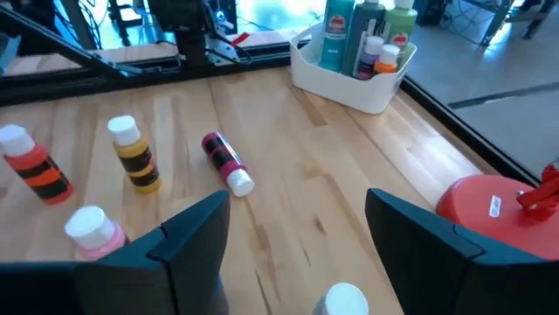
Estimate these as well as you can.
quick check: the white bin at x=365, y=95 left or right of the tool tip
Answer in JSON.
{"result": "right"}
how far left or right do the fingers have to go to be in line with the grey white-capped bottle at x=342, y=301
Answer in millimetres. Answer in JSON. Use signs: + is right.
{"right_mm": 30}
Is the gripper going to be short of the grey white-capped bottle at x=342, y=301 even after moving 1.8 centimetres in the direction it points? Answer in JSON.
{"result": true}
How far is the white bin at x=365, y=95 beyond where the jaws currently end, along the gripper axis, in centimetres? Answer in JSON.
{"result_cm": 36.8}
